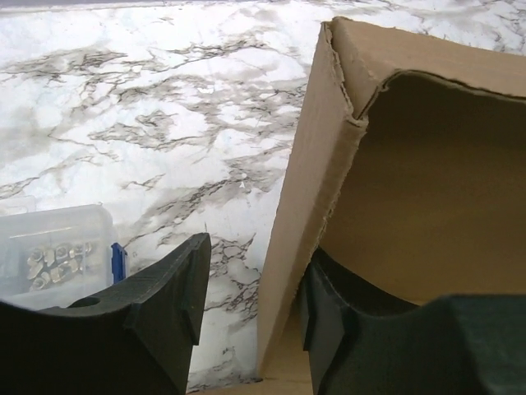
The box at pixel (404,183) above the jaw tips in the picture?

yes

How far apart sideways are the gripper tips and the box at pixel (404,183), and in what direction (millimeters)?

75 right

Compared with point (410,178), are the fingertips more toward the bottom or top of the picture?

bottom

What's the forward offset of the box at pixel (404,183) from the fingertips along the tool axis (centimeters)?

2.6

